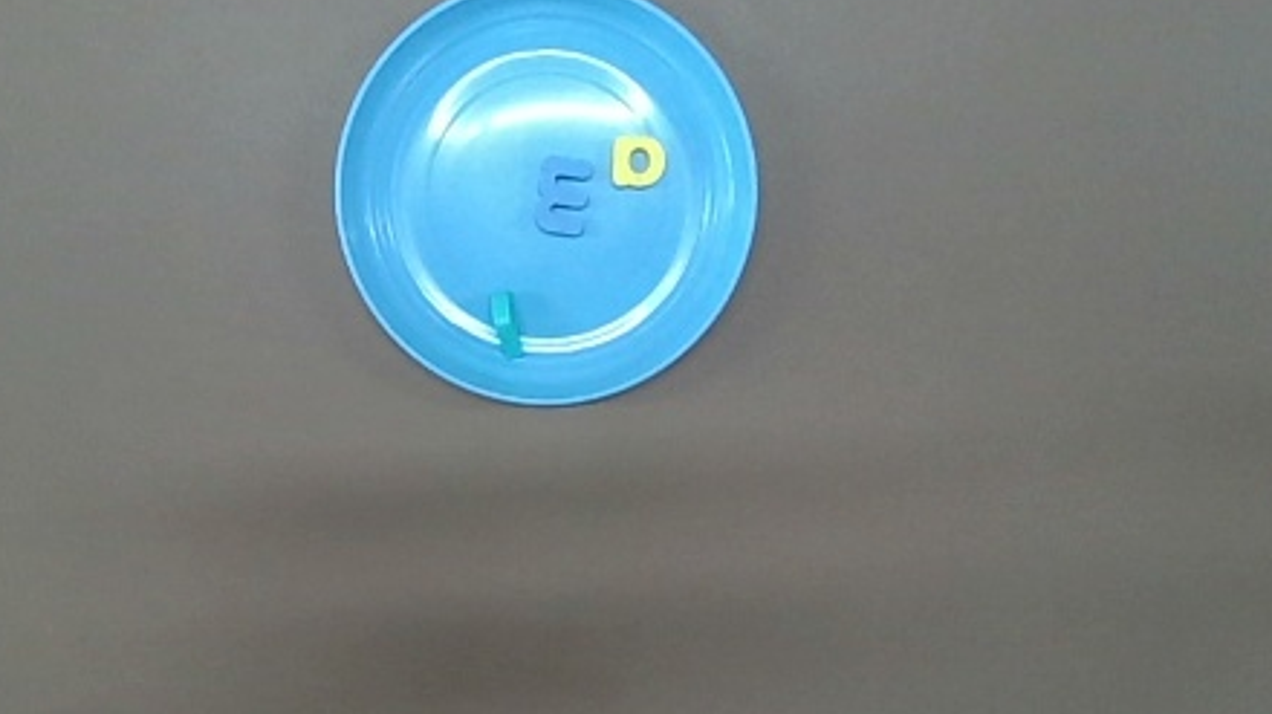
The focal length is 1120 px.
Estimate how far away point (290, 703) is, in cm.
60.0
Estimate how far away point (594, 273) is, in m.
0.55
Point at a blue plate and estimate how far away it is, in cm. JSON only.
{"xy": [544, 169], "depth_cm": 53.7}
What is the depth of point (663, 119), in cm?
53.2
